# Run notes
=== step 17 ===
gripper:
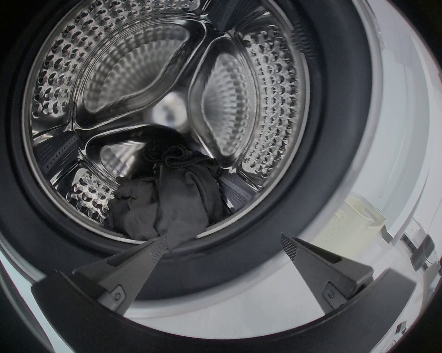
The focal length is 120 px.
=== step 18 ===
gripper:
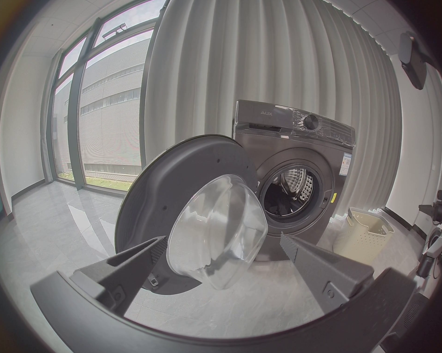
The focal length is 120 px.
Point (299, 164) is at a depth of 17.4 inches.
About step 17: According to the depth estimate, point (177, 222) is 5.4 inches from the camera.
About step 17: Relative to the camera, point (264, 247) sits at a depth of 5.0 inches.
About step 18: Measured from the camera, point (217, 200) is 9.6 inches away.
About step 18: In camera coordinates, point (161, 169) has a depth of 6.3 inches.
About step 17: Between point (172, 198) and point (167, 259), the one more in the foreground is point (167, 259).
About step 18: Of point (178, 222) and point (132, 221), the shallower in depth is point (132, 221).
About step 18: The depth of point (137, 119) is 37.3 inches.
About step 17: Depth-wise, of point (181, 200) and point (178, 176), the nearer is point (181, 200).
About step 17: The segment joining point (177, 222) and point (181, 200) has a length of 1.3 inches.
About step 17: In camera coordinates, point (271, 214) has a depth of 5.9 inches.
